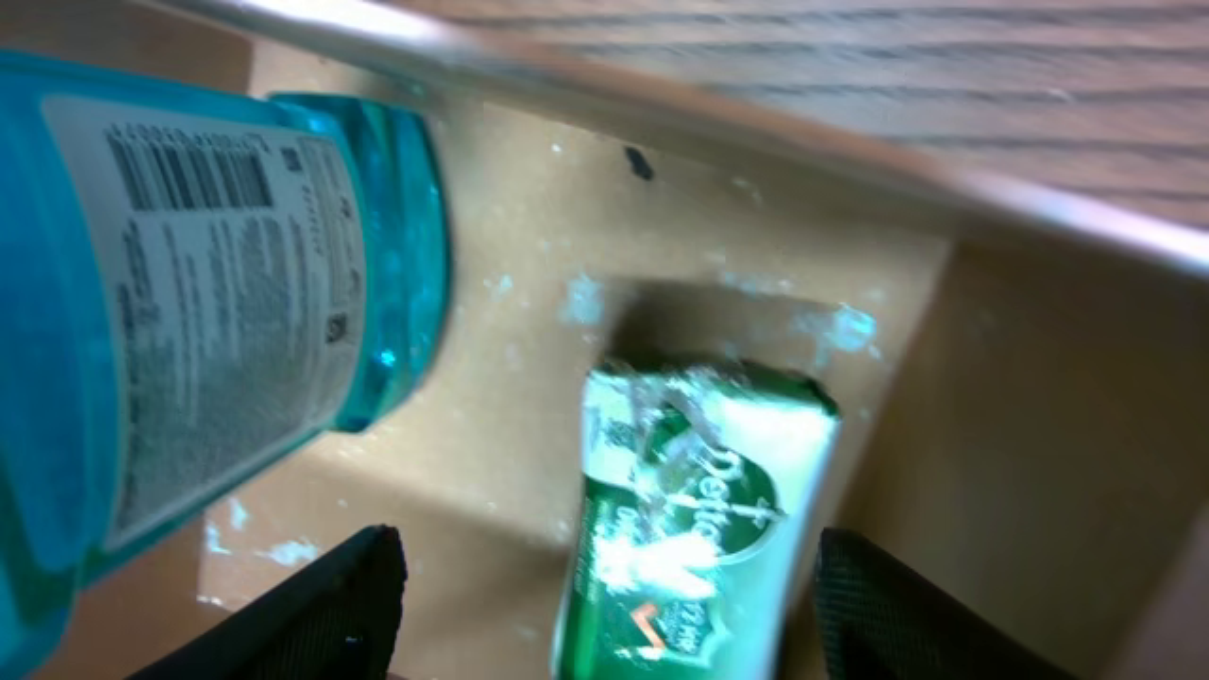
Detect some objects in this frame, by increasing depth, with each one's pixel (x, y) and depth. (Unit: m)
blue plastic bottle: [199, 286], 0.083 m
green soap packet: [701, 478], 0.138 m

